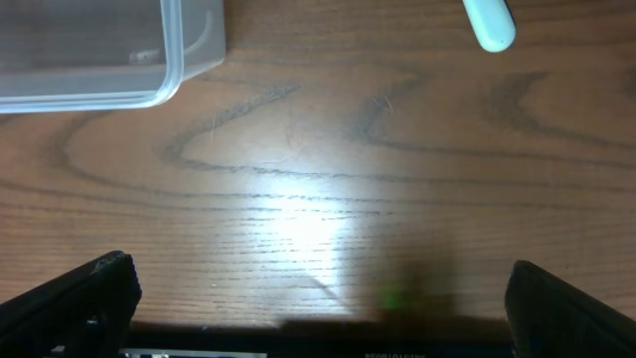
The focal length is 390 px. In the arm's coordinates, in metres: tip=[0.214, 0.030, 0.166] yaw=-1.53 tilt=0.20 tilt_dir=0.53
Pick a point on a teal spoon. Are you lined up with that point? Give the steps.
Teal spoon: pixel (491, 17)
Spot straight below the gripper: (342, 131)
Gap right in the image ≈ 0.088 m
Gap up in the image ≈ 0.074 m
Image right, in the arm's axes = (cos(yaw), sin(yaw)) = (cos(-1.53), sin(-1.53)) = (0.041, -0.999)
Image up, in the arm's axes = (-sin(yaw), cos(yaw)) = (0.999, 0.041)
Move = gap right × image right + gap up × image up = 0.088 × (0.041, -0.999) + 0.074 × (0.999, 0.041) = (0.078, -0.085) m
Target = tip + move = (0.214, 0.030) + (0.078, -0.085) = (0.292, -0.055) m
Length of the move = √(0.078² + (-0.085)²) = 0.115 m
Lined up (within 0.02 m)? 0.115 ≥ 0.02, so no
